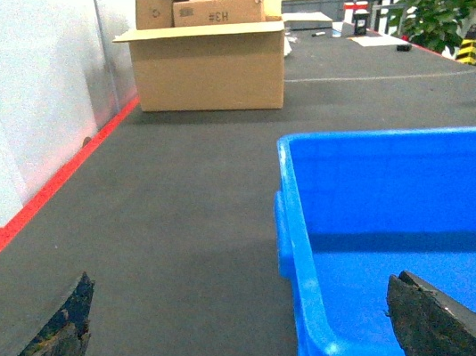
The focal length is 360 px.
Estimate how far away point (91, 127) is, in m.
1.031
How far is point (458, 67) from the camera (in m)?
1.404
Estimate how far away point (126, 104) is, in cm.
127.9
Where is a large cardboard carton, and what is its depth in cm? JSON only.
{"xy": [239, 10], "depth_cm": 100.6}
